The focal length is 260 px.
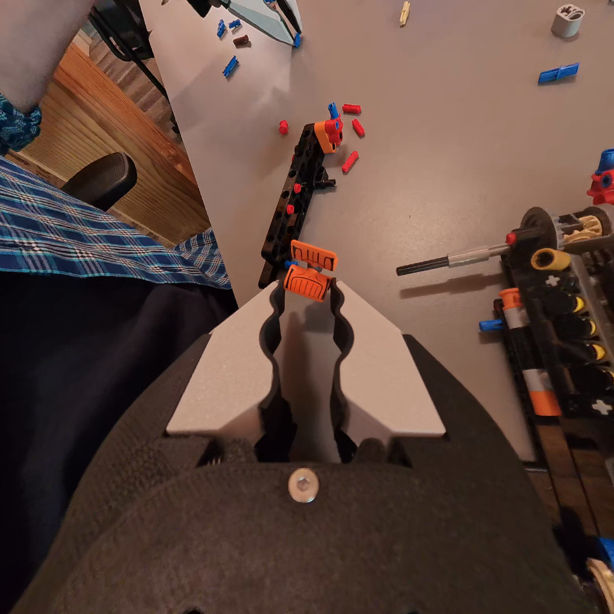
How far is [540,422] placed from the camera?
0.097 metres

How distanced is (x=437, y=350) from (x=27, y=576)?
200 millimetres

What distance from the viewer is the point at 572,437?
0.319ft

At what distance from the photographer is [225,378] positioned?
0.076 m

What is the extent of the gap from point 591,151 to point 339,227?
0.127 metres

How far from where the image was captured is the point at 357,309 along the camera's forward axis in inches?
4.22

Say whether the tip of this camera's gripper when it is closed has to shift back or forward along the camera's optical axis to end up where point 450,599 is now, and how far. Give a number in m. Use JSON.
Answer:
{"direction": "back", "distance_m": 0.115}

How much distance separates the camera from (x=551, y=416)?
95 millimetres

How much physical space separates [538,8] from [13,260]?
32.8 cm

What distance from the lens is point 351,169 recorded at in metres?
0.183

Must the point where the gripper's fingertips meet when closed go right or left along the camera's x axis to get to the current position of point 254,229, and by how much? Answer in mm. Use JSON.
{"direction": "left", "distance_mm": 43}

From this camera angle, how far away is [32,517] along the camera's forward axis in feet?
0.359

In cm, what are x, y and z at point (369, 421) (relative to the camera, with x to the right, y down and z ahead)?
(1.6, 2.9, 6.6)

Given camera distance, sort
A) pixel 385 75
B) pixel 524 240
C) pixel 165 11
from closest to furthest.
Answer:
pixel 524 240 < pixel 385 75 < pixel 165 11

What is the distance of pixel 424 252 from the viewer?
0.144 m

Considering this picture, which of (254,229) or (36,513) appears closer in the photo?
(36,513)

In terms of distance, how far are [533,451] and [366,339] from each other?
0.273ft

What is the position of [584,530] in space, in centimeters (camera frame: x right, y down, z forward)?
(9.0, 7.3, 8.4)

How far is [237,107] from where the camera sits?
0.885 ft

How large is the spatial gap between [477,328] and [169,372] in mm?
131

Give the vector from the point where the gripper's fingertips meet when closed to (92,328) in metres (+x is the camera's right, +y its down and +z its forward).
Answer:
(-0.132, 0.028, 0.006)

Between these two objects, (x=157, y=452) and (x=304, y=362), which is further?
(x=304, y=362)

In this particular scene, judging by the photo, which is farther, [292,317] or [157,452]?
[292,317]

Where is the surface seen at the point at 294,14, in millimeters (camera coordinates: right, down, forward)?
(-12, -273, 240)

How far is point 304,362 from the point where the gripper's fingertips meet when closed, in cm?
4.8

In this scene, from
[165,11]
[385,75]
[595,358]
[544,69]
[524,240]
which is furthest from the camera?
[165,11]

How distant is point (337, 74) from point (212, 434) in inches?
11.08
